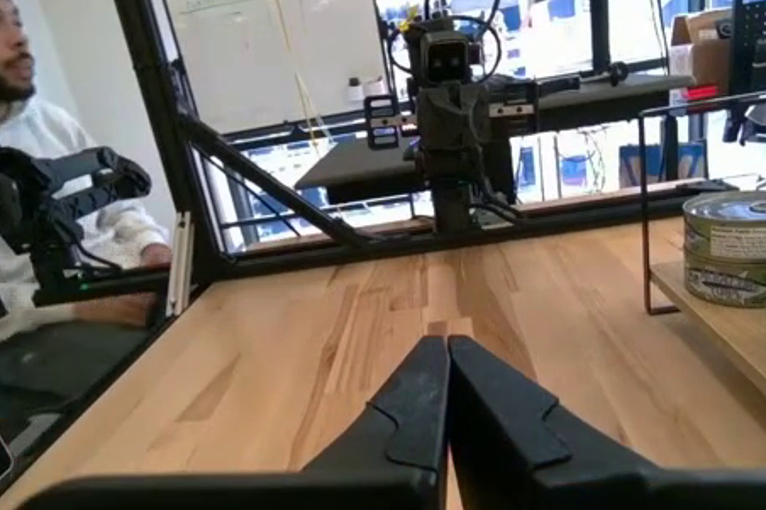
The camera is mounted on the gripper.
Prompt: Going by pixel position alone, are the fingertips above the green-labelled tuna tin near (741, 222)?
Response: No.

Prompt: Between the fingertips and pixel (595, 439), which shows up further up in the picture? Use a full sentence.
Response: The fingertips are further up in the picture.

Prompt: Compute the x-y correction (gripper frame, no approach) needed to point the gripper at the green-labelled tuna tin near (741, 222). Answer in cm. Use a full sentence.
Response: To center the green-labelled tuna tin near (741, 222) on the tool axis, the gripper moves 22.2cm right and 5.0cm down.

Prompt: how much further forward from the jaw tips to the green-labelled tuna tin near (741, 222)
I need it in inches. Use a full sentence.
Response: The gripper's remaining advance to be level with the green-labelled tuna tin near (741, 222) is 10.5in.

